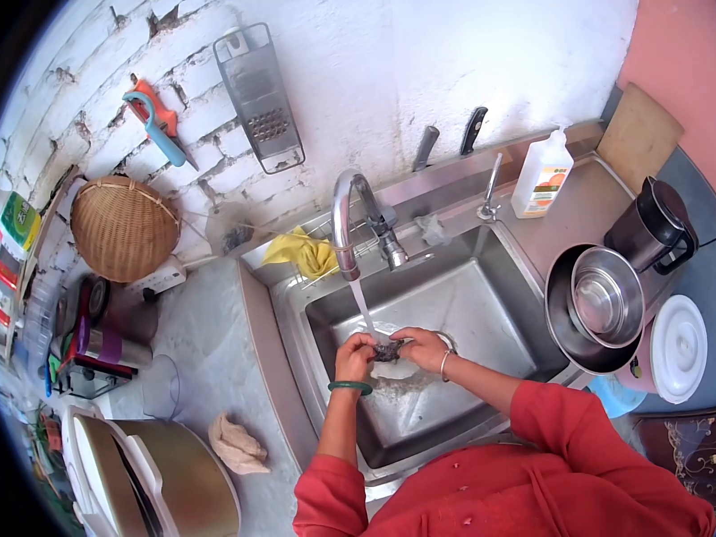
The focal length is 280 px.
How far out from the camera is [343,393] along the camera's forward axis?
0.414 metres

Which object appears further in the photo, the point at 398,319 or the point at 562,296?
the point at 398,319

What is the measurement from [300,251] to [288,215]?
0.108 metres

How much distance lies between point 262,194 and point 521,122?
658 mm

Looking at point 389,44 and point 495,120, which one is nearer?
point 389,44

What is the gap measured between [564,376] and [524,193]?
1.472 ft

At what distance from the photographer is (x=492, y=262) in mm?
724

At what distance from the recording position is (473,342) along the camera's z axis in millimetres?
724

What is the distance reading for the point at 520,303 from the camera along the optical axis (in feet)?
2.140

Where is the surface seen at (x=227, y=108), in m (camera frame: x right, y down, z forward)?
(-0.210, -0.242, 0.338)

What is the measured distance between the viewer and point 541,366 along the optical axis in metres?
0.619

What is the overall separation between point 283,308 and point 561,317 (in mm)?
673

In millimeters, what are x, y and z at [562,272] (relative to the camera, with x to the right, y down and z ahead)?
(463, 10, 498)

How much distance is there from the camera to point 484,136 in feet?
1.826

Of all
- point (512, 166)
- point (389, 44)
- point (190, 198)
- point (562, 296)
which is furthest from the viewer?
point (512, 166)

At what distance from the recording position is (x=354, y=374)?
16.89 inches

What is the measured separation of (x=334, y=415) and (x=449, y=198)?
587mm

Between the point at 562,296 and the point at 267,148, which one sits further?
the point at 562,296

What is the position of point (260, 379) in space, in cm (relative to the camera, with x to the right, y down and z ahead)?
(-18.0, 19.8, 44.6)

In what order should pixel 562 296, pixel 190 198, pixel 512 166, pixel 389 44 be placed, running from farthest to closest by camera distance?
1. pixel 512 166
2. pixel 562 296
3. pixel 190 198
4. pixel 389 44

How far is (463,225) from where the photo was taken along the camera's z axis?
0.759 m

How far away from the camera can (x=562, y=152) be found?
0.422 meters

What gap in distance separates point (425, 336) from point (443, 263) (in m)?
0.401
